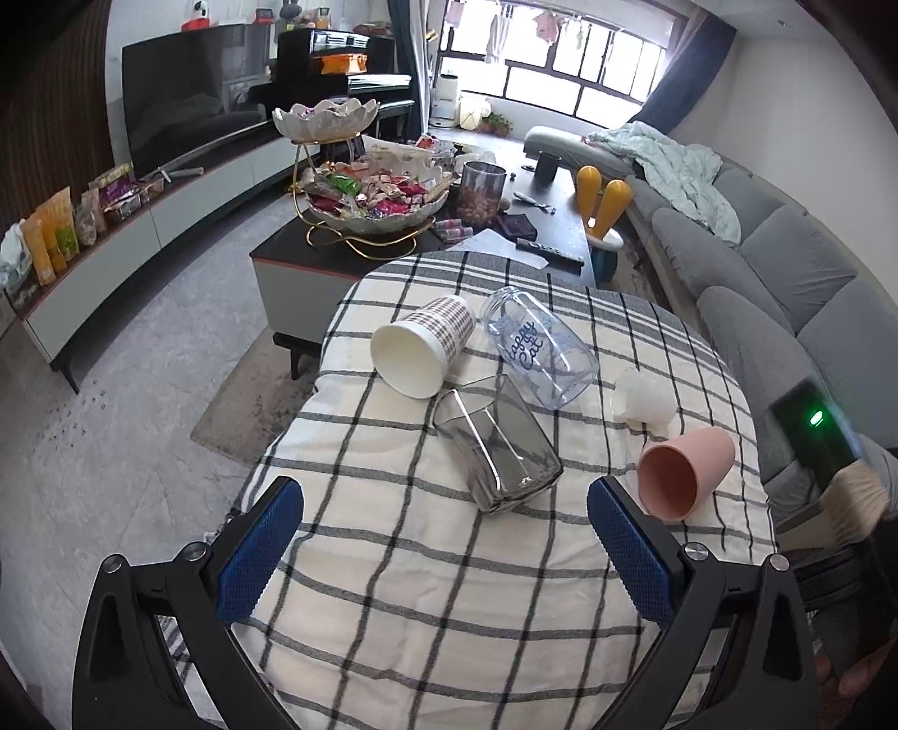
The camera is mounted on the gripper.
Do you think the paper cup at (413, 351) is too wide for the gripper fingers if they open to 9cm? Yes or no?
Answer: no
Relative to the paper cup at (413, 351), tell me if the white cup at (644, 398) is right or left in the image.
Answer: right
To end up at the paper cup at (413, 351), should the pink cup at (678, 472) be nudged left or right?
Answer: left
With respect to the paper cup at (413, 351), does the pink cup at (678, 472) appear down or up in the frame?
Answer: down
